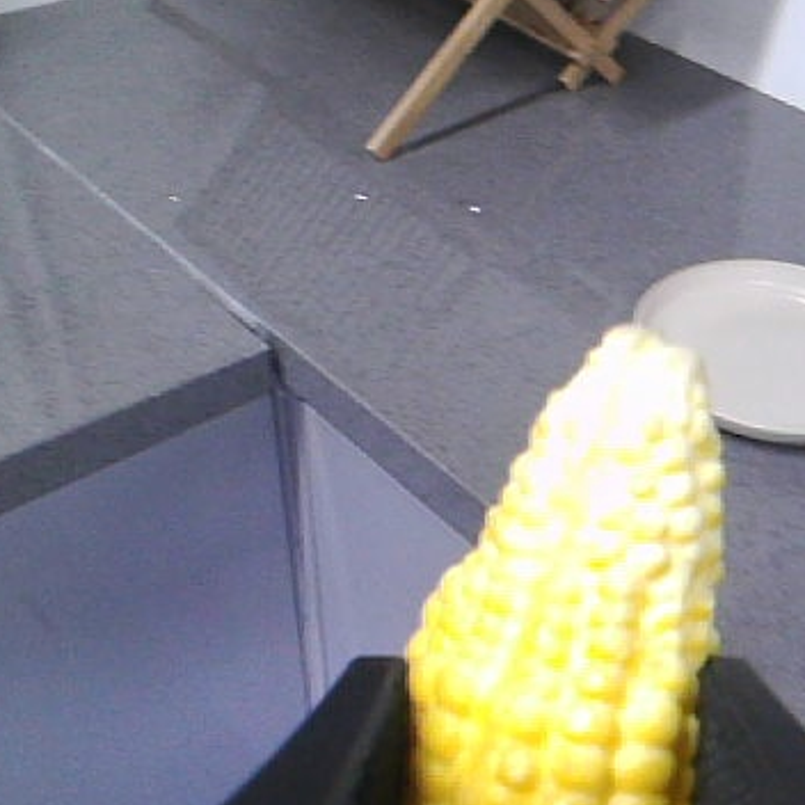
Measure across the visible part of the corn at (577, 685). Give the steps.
Real size: about 2.8 cm
Edges: (408, 680), (698, 690)
Size in pixels = sqrt((698 - 408)^2 + (690 - 680)^2) = 290 px
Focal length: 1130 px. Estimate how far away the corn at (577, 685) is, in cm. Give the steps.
Depth = focal length * real size / size in pixels = 1130 * 2.8 / 290 = 10.9 cm
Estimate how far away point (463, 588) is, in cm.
11.3
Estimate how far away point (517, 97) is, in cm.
110.4
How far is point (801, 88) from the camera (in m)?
1.12
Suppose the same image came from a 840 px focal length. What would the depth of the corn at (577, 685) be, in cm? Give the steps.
Depth = focal length * real size / size in pixels = 840 * 2.8 / 290 = 8.1 cm
